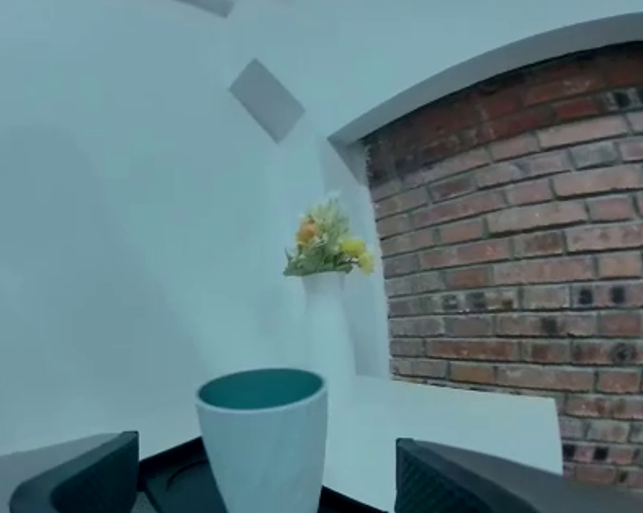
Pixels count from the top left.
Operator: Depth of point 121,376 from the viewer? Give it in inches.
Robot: 13.2 in.
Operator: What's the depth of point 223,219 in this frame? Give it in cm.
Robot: 59.2 cm.
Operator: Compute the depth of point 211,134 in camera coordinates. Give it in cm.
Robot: 62.4 cm.
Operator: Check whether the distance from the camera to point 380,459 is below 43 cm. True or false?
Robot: True.
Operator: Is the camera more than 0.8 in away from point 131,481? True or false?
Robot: True.
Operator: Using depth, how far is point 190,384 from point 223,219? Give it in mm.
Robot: 407 mm.
